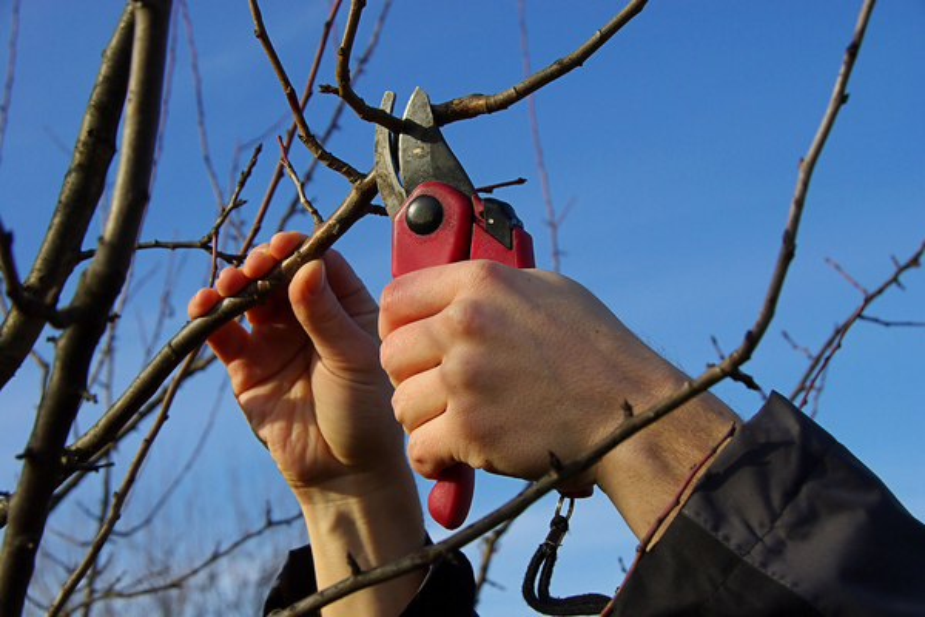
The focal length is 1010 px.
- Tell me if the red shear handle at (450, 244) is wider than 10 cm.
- no
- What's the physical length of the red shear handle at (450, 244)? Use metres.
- 0.149 m
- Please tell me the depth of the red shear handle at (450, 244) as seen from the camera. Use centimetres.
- 43.7 cm
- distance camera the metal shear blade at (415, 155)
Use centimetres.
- 45.9 cm
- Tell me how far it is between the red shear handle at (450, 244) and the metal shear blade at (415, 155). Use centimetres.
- 5.0 cm
